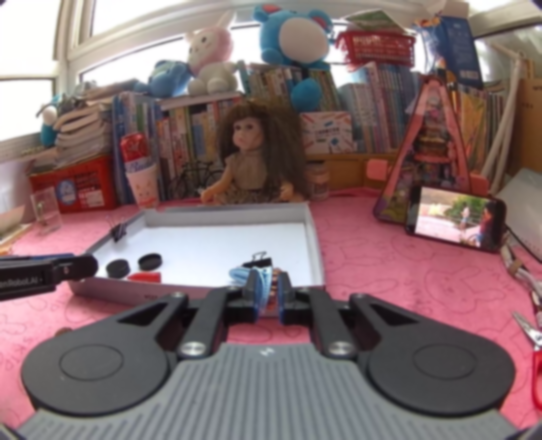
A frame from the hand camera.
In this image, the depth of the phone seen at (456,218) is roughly 30.0 cm.
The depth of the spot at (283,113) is 45.8 cm.
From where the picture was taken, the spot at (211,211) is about 42.6 cm away.
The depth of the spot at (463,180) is 30.2 cm.
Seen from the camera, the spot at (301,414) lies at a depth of 3.6 cm.
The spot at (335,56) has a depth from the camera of 59.5 cm.
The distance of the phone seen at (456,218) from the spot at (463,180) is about 6.4 cm.
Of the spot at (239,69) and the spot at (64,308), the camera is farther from the spot at (239,69).
